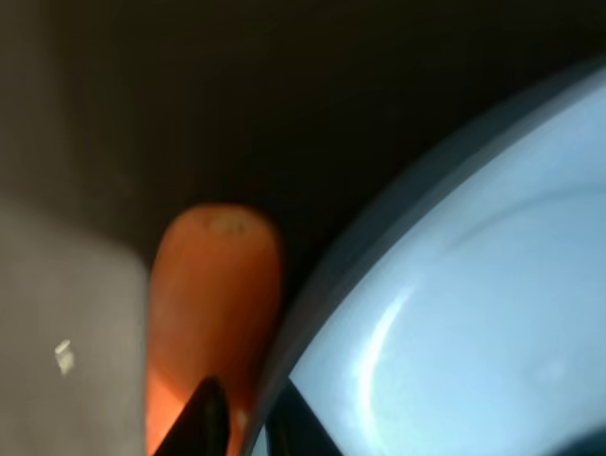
Question: Sideways and up-down adjustment to point the claw at the carrot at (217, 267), in inches? Count right and up as positive.
Answer: (-0.2, 1.0)

Question: What is the depth gap between the gripper fingertips and the carrot, along the approach direction only, in inches?
Answer: 0.5

